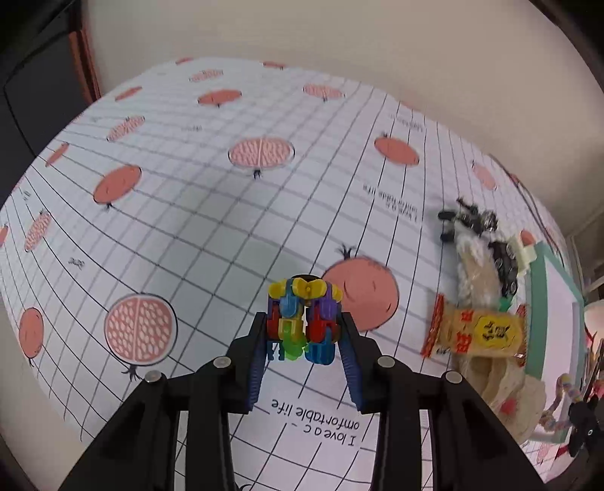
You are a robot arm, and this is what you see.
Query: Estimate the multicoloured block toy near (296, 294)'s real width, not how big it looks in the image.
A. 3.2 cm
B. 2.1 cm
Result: A
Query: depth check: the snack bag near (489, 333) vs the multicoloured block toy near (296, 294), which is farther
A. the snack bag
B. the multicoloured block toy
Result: A
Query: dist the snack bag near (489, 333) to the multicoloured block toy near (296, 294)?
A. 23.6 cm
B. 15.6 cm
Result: B
